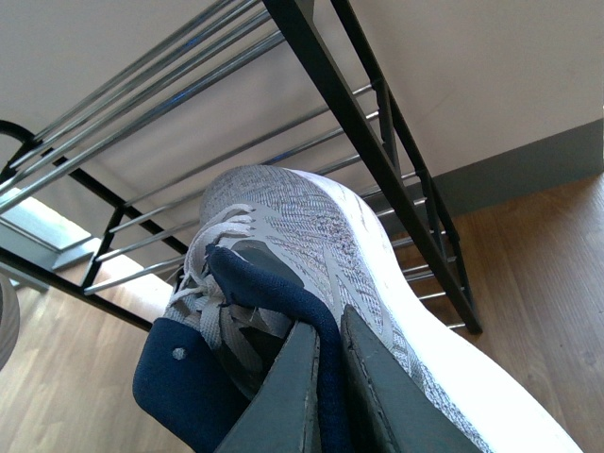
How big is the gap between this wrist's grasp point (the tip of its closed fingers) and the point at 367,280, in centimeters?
2.7

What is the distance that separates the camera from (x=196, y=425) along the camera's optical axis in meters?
0.12

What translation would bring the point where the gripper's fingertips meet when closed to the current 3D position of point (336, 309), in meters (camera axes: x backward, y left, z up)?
(-0.007, -0.002, 0.000)

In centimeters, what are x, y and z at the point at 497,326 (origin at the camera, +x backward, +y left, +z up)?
(-58.0, -30.4, -14.8)

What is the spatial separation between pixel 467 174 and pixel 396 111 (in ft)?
0.67

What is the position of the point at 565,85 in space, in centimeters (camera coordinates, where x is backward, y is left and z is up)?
(-48.7, -34.5, 19.1)

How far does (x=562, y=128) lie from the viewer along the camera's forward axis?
53.7 centimetres

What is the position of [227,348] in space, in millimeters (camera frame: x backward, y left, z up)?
(-120, 24, -38)

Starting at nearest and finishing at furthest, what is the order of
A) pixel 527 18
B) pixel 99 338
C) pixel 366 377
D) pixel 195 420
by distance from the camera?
pixel 366 377 → pixel 195 420 → pixel 527 18 → pixel 99 338

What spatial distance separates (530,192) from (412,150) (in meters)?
0.26

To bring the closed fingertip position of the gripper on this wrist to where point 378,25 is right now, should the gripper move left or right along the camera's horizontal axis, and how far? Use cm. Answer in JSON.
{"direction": "right", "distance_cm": 8.1}

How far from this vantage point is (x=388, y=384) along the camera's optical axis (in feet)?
0.22

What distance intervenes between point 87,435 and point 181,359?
1.08 metres

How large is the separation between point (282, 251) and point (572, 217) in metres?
0.67

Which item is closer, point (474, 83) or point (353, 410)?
point (353, 410)

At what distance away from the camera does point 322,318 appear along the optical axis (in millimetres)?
85

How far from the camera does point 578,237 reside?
1.948 feet

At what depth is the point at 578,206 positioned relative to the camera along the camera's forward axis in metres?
0.62

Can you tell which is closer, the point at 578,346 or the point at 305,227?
the point at 305,227

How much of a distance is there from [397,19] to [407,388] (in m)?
0.46

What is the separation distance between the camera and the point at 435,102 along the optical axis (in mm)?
510

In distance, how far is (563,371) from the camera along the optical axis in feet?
1.67

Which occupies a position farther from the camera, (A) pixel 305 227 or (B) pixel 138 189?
(B) pixel 138 189

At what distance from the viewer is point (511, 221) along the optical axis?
0.66m

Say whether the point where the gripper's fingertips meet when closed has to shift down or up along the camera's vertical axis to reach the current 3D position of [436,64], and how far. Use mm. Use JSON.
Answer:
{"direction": "up", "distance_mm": 232}

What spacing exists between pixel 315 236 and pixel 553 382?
54.6 centimetres

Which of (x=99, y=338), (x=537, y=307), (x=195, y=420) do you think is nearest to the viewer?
(x=195, y=420)
